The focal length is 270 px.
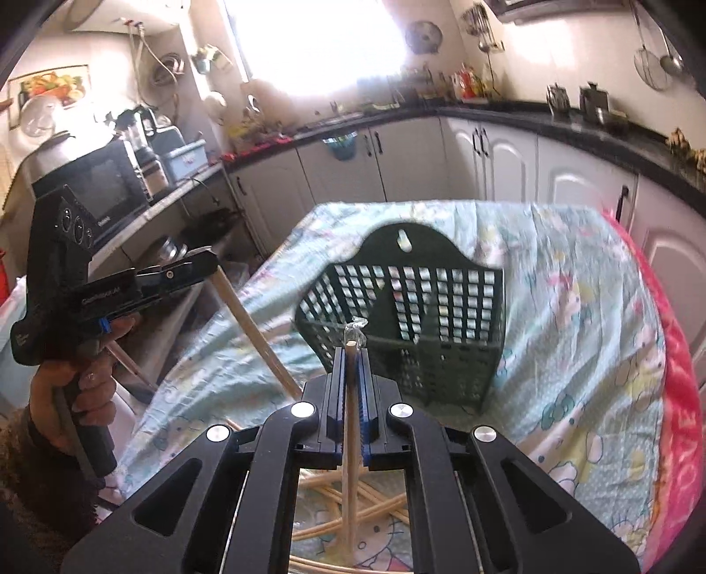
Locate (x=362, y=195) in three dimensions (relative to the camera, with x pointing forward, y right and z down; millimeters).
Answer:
(1500, 67, -546)

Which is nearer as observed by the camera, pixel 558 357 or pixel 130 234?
pixel 558 357

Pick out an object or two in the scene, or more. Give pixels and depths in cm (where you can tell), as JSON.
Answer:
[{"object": "dark countertop", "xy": [574, 121]}, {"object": "bright window", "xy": [318, 45]}, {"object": "blue container", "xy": [187, 158], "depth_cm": 104.2}, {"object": "pink cloth", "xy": [678, 397]}, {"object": "cartoon-print tablecloth", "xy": [570, 310], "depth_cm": 26.9}, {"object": "black microwave", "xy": [100, 190]}]

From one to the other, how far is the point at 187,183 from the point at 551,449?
131.5 centimetres

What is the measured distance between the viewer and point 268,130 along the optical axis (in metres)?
1.549

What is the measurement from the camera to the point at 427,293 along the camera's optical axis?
251mm

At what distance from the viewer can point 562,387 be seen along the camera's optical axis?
201 millimetres

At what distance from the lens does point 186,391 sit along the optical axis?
34.1cm

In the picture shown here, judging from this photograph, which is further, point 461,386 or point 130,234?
point 130,234

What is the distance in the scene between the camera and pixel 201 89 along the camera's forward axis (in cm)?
121.6

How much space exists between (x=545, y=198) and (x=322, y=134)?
1.112 metres

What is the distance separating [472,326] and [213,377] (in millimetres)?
355

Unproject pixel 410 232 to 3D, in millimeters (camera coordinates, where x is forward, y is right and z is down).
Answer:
(219, 49, -48)

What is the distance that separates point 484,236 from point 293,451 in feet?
1.540

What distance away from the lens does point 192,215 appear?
4.812 feet

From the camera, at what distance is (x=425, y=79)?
1.413 m

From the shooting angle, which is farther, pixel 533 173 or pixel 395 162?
pixel 395 162

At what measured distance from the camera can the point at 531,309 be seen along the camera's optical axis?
0.294m
